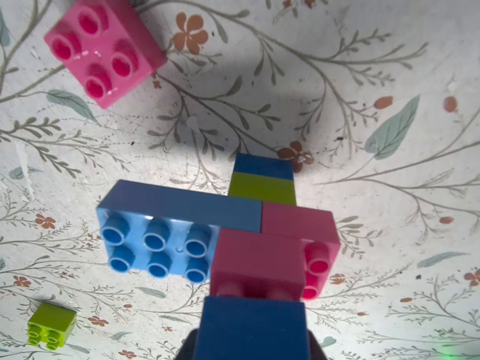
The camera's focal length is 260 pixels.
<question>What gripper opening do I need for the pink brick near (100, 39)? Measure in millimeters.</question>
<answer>Just about 35mm.</answer>
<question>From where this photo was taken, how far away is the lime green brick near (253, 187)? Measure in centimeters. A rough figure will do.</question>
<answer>Roughly 13cm from the viewpoint.</answer>
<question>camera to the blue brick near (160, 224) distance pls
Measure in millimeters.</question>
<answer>It's about 102mm away.</answer>
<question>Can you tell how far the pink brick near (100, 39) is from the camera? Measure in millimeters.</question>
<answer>Estimated at 102mm.</answer>
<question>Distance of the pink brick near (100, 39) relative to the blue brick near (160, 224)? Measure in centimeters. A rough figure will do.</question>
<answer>Around 7cm, point to point.</answer>
